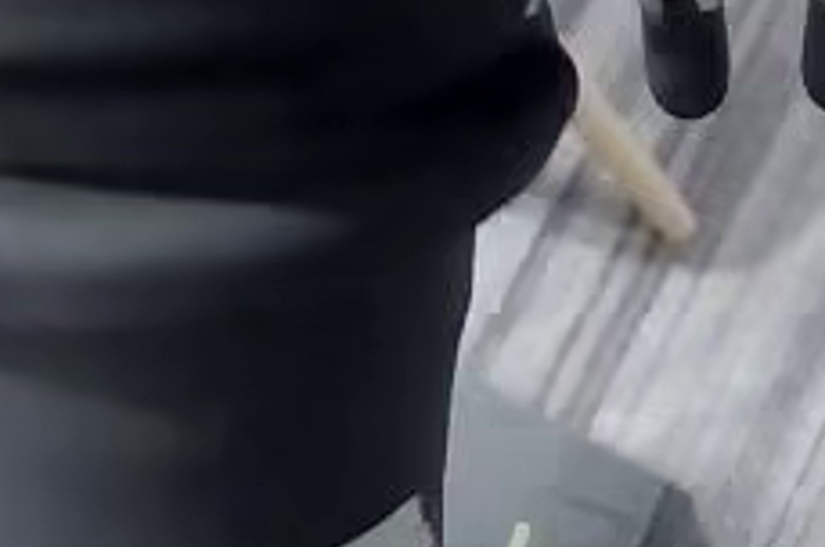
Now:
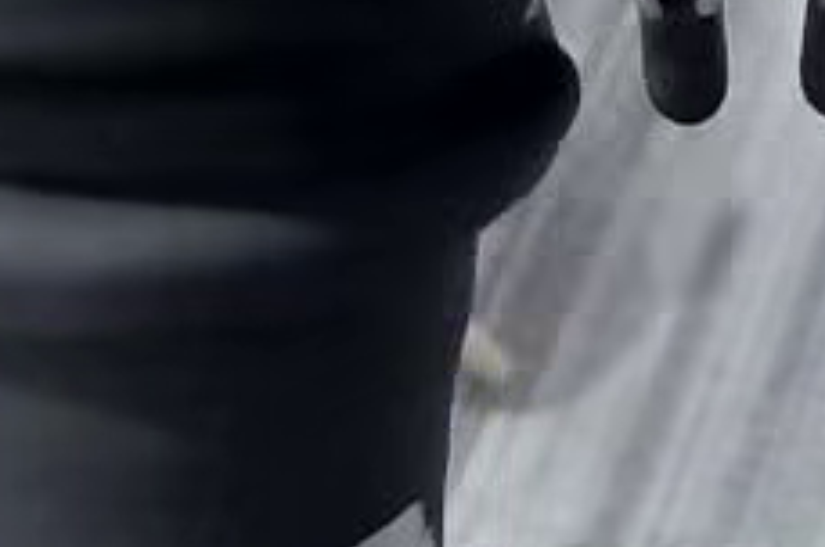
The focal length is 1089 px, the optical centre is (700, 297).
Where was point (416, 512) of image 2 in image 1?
on the gripper
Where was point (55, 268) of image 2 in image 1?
on the gripper
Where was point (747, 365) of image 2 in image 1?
out of view
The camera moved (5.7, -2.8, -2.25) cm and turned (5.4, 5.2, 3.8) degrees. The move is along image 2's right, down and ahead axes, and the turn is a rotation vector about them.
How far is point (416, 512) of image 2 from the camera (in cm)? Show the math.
Same point in image 1: it moves with the camera, so can't triangulate
Depth by eye ≈ 6.2 cm
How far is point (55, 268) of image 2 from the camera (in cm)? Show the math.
Same point in image 1: it moves with the camera, so can't triangulate
Depth by eye ≈ 4.5 cm
